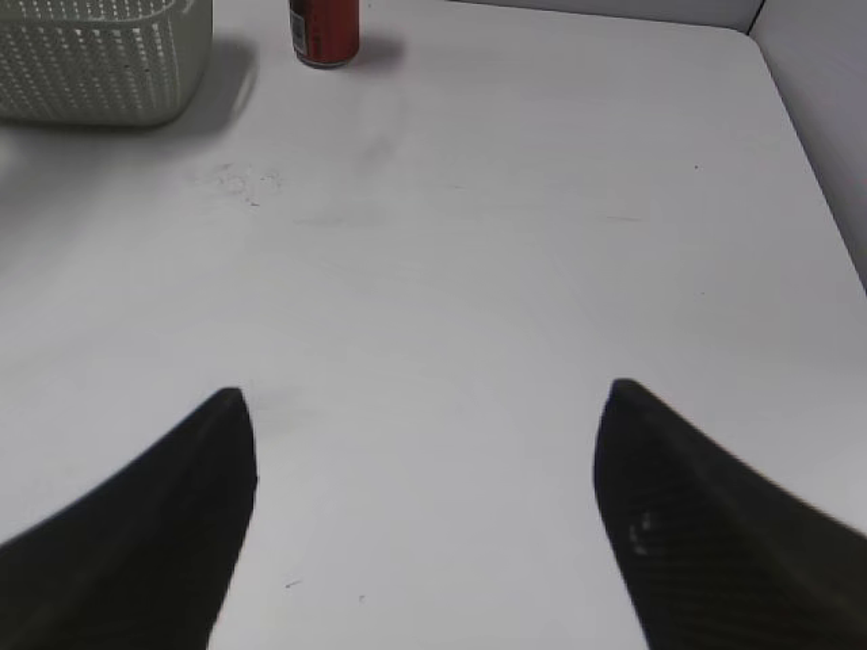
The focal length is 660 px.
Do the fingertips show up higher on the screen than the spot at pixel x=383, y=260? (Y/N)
N
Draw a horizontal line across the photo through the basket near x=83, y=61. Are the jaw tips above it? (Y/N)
N
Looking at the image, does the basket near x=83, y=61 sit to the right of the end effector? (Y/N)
N
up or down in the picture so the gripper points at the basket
up
